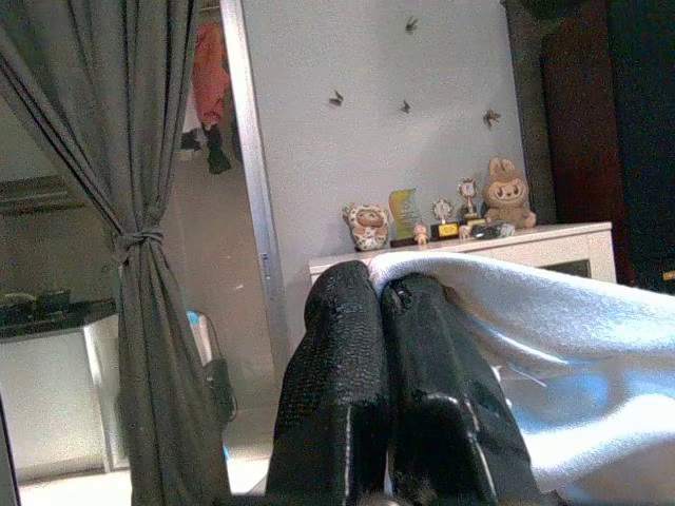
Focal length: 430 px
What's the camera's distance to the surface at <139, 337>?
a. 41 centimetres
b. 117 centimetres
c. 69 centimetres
b
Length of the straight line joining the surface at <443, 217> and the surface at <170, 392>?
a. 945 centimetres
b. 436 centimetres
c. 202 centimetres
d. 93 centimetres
d
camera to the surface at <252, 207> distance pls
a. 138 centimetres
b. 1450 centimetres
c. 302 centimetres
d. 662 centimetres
a
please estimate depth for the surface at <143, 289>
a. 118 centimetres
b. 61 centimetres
a
